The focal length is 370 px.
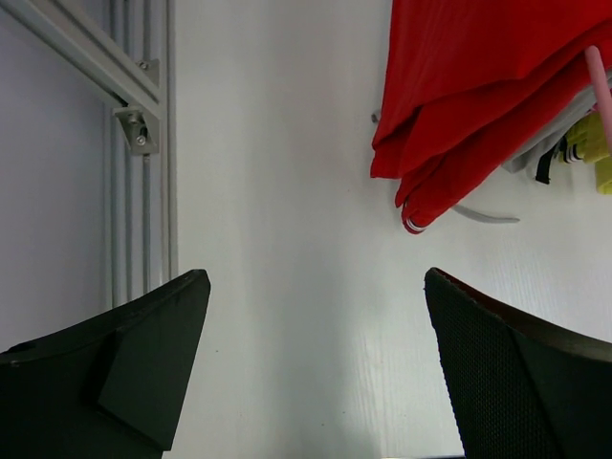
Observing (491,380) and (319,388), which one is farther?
(319,388)

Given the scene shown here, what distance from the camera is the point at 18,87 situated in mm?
368

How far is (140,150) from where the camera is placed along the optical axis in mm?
444

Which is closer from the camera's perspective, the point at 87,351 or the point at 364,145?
the point at 87,351

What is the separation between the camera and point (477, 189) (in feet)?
1.427

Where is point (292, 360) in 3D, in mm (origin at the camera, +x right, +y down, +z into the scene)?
(-21, 149, 427)

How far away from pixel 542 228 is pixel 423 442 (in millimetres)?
273

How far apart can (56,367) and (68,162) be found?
44.6cm

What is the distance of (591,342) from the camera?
0.251 ft

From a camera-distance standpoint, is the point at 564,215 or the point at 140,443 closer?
the point at 140,443

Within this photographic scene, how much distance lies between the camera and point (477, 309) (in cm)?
9.9

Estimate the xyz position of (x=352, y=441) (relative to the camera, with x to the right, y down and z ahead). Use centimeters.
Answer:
(4.6, 23.2, 40.8)

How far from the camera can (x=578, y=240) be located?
416mm

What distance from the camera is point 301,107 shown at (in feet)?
1.542

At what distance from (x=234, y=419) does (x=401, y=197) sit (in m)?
0.310

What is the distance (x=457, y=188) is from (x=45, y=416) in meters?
0.267

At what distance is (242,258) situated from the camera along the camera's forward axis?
1.474ft

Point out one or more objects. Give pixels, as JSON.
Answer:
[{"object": "red garment", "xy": [469, 96]}]
